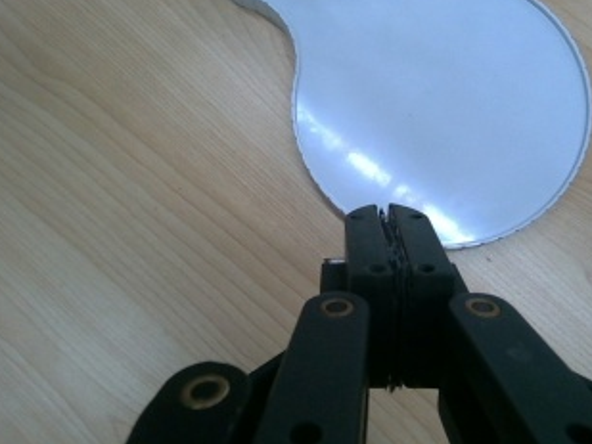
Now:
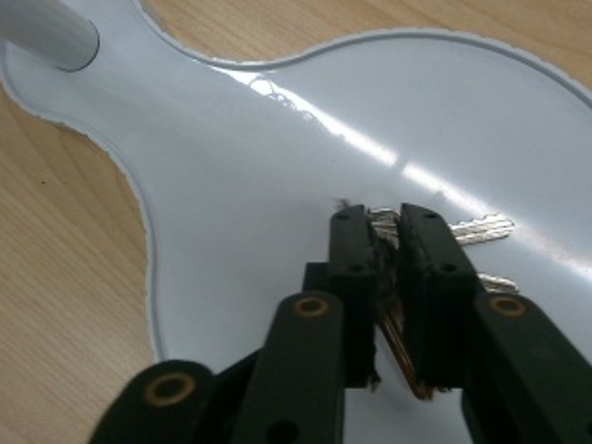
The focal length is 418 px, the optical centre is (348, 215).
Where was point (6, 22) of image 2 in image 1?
out of view
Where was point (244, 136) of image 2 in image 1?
[357, 14]
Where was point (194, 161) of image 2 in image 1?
[327, 24]
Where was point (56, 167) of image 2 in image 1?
[232, 27]
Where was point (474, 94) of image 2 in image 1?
[487, 5]
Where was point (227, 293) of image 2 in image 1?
[339, 95]
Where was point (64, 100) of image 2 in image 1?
out of view
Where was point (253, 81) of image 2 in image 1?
out of view
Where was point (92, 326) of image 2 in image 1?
[245, 119]
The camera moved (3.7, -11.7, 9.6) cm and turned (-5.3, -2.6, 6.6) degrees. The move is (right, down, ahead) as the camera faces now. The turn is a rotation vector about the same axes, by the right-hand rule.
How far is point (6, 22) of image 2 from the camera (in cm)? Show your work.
Same point in image 1: out of view, so can't triangulate
Estimated depth ≈ 12.0 cm
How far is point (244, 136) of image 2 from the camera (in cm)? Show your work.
Same point in image 1: (357, 14)
Lens distortion: small
With the camera's turn undone = (357, 14) rotated by (5.3, 2.6, -6.6) degrees = (350, -37)
Disparity in y = -37 - 136 = -173 px
Pixels from centre = -37 - 215 = -252 px
Depth = (focal length × move down - pixels from centre × move ahead) / disparity = (418 × (-11.7) - (-252) × 9.6) / (-173) = (-4890.6 - (-2419.2)) / (-173) = -2471.4 / (-173) = 14.3 cm
